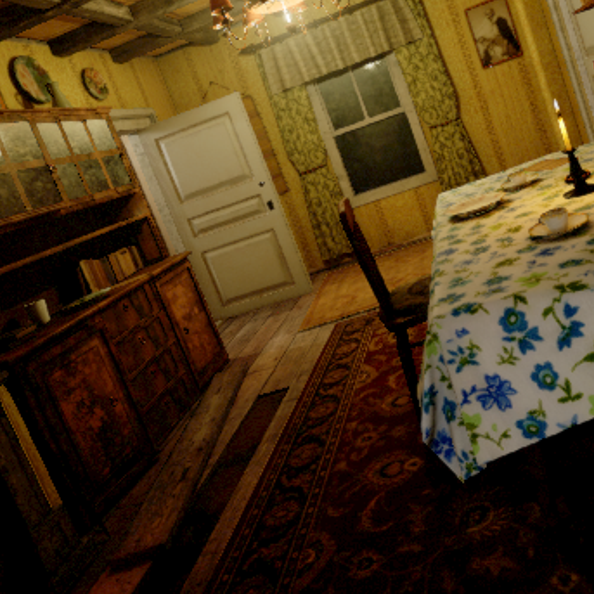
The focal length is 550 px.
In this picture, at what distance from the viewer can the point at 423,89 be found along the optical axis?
17.6 feet

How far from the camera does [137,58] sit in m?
5.77

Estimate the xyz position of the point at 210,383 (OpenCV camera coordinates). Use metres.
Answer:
(-0.60, 0.59, 4.30)

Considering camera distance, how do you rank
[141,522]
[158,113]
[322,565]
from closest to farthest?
[322,565], [141,522], [158,113]

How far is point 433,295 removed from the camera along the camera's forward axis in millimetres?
1638

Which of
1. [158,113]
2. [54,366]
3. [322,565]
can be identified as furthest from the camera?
[158,113]

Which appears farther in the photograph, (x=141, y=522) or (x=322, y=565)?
(x=141, y=522)

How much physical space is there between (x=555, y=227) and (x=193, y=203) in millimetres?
4461

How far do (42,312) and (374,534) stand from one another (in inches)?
93.4

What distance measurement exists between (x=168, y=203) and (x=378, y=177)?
2236 mm

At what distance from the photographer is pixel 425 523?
6.92 ft

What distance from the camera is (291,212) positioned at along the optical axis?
20.8 ft

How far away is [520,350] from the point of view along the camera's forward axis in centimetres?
135

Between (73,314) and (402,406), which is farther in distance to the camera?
(73,314)

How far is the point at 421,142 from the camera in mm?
5656

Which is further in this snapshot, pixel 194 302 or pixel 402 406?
pixel 194 302

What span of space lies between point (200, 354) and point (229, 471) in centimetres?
141

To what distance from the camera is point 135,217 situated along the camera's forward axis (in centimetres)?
430

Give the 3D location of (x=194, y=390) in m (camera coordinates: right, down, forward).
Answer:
(-0.70, 0.63, 4.23)

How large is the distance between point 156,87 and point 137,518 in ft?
14.9

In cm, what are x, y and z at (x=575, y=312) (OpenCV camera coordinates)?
(67, 4, 128)

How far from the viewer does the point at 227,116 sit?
17.3 feet

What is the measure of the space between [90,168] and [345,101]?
296 centimetres
